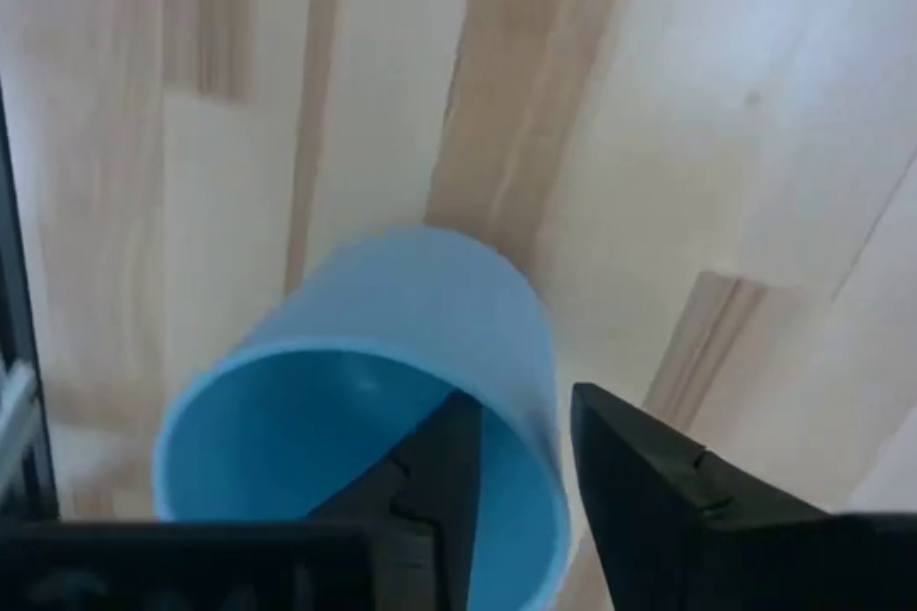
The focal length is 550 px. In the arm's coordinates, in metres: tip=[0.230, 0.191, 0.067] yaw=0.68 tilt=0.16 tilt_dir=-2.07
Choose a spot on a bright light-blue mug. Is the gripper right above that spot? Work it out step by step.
Bright light-blue mug: pixel (388, 341)
Going straight down, the gripper lands at: (525, 401)
Offset right in the picture ≈ -0.021 m
Offset up in the picture ≈ 0.021 m
Picture right, in the arm's axes = (cos(yaw), sin(yaw)) = (cos(0.68), sin(0.68)) = (0.778, 0.629)
Picture up, in the arm's axes = (-sin(yaw), cos(yaw)) = (-0.629, 0.778)
Move = offset right × picture right + offset up × picture up = -0.021 × (0.778, 0.629) + 0.021 × (-0.629, 0.778) = (-0.030, 0.003) m
Goal = tip + move = (0.230, 0.191) + (-0.030, 0.003) = (0.200, 0.194) m
Length of the move = √((-0.030)² + 0.003²) = 0.030 m
Lined up (within 0.02 m)? 0.030 ≥ 0.02, so no
